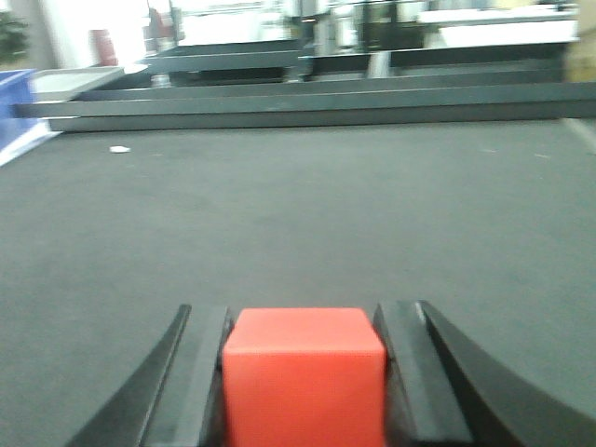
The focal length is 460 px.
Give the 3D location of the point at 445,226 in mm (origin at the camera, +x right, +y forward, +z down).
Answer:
(212, 655, 29)

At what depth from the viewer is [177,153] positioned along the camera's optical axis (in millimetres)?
1012

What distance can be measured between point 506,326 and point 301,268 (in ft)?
0.808

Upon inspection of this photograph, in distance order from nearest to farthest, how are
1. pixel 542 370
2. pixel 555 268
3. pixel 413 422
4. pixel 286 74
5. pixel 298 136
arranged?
pixel 413 422, pixel 542 370, pixel 555 268, pixel 298 136, pixel 286 74

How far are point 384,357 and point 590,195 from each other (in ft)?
2.405

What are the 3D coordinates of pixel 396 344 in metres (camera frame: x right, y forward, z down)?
(0.021, 0.095, 0.029)

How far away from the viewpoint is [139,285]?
0.597 metres

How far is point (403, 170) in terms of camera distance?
82.8 cm

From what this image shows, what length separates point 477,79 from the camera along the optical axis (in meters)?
1.147

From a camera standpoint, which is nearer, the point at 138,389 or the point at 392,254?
the point at 138,389

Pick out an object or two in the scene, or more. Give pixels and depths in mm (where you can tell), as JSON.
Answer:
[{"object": "magnetic block", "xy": [304, 373], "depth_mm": 97}, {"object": "dark grey mat", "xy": [307, 214], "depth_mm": 722}, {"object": "blue bin", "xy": [13, 100]}]

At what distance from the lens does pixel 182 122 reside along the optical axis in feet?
3.752

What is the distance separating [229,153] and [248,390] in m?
0.911

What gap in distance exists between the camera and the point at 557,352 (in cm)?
43.8

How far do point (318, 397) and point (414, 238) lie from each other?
55.8cm

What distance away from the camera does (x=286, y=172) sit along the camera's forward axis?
871mm

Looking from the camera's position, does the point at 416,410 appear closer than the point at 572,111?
Yes

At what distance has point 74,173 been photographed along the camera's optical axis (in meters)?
0.960
